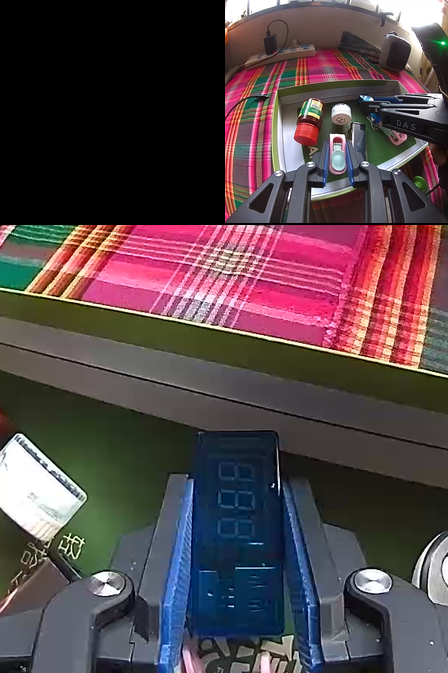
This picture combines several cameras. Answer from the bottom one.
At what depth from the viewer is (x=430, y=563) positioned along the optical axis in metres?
0.099

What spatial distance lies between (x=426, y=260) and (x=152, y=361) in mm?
114

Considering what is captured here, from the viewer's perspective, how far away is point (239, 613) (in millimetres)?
116

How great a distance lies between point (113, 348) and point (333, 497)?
0.255 feet

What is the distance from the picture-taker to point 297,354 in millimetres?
115

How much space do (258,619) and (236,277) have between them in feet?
0.402

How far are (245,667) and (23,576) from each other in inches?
2.71

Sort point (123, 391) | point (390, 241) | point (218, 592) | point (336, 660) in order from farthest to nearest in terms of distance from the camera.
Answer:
1. point (390, 241)
2. point (123, 391)
3. point (218, 592)
4. point (336, 660)

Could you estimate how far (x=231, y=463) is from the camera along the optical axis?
0.405ft

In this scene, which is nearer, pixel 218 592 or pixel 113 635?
pixel 113 635

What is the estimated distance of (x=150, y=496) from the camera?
0.457ft

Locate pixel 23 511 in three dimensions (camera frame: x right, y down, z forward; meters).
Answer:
(-0.051, 0.017, 0.117)

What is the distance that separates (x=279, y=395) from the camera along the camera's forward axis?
5.12 inches

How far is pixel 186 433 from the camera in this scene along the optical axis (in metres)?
0.146

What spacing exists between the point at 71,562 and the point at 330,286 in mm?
128

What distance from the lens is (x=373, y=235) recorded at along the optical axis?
0.174 m

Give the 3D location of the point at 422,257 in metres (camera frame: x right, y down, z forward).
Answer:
(0.078, -0.073, 0.167)

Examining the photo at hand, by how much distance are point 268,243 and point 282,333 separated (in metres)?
0.046

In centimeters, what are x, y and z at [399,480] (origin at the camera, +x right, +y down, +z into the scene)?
(4.9, 1.0, 13.0)

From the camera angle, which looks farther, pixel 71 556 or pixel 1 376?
pixel 1 376

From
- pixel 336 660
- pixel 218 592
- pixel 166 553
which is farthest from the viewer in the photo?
pixel 218 592

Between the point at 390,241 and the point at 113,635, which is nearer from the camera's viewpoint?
the point at 113,635

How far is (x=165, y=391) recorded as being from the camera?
14.7 centimetres
